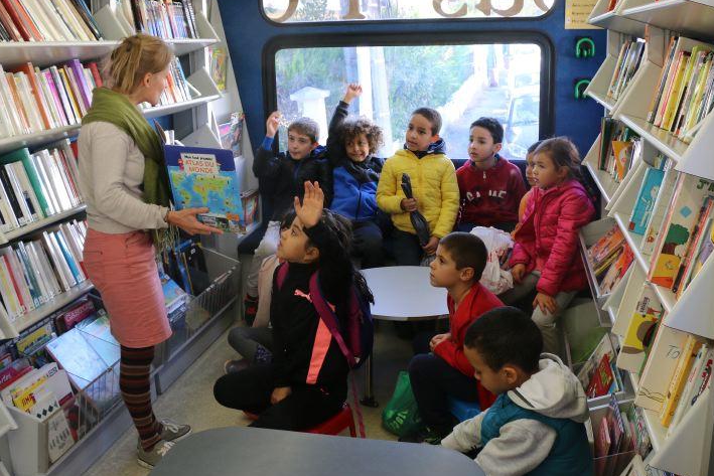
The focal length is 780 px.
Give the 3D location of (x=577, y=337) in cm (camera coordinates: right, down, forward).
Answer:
(102, 46, 366)

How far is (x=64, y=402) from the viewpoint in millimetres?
3060

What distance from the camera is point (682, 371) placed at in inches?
79.1

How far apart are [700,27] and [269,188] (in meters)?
2.96

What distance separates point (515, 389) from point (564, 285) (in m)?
1.57

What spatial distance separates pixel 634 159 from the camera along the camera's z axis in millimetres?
3150

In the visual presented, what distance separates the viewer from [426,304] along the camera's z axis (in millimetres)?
3719

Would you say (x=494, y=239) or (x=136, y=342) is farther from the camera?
(x=494, y=239)

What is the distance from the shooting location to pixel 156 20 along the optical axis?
4110mm

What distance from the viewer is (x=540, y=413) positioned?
7.27 ft

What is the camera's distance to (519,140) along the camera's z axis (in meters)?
5.40

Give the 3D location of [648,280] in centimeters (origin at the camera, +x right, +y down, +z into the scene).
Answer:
(78, 11, 213)

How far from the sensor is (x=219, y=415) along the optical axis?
12.0 ft

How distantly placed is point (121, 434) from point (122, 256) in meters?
1.04

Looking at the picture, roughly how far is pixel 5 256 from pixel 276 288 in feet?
3.42

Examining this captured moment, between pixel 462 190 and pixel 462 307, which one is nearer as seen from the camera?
pixel 462 307

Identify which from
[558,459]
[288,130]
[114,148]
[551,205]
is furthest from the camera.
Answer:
[288,130]

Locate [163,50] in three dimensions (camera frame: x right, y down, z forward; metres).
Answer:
(-0.73, -0.71, 2.89)

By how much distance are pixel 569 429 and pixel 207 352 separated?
2536mm

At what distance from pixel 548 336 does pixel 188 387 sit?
1.78 metres

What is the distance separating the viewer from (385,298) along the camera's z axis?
150 inches

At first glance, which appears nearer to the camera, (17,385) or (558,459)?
(558,459)

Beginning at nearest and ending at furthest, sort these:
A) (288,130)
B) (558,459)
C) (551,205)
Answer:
1. (558,459)
2. (551,205)
3. (288,130)
